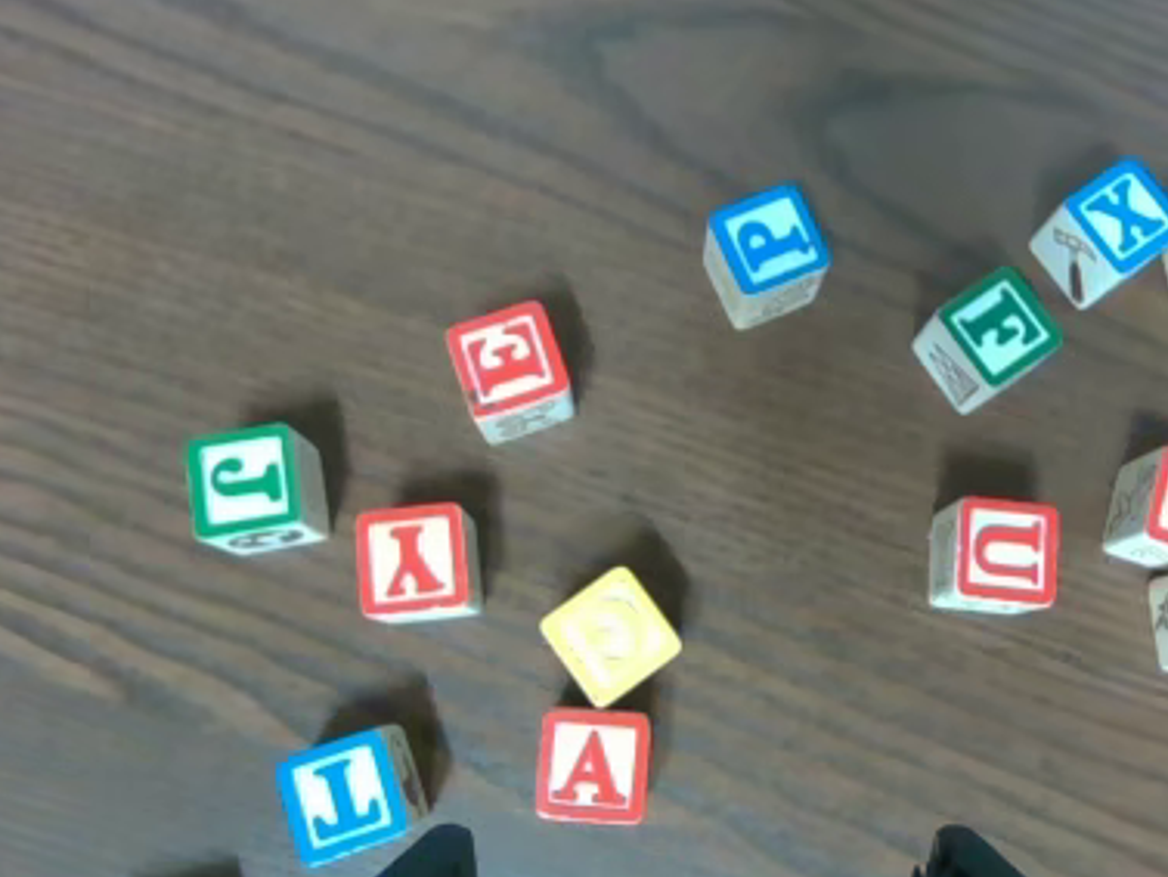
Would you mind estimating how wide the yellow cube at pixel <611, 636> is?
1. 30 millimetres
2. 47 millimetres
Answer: 1
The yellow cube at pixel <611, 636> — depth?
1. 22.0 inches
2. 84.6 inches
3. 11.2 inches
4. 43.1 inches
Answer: 3
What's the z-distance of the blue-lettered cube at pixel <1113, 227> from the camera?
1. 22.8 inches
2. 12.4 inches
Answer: 2
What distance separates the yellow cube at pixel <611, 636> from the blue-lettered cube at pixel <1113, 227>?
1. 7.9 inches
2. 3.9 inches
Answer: 1
